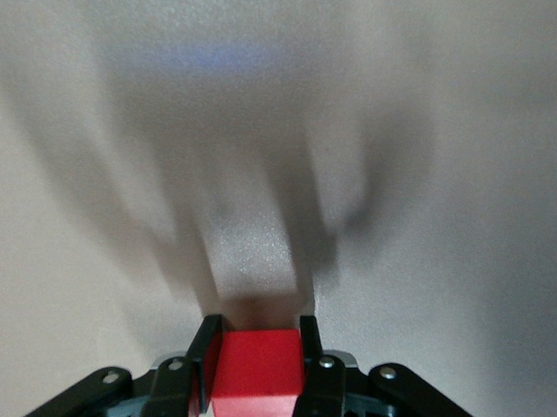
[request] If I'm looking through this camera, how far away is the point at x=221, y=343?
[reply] roughly 14.9 cm
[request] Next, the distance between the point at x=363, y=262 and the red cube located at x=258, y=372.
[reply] roughly 6.0 cm
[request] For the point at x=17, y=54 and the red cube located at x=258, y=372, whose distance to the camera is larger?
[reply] the red cube located at x=258, y=372
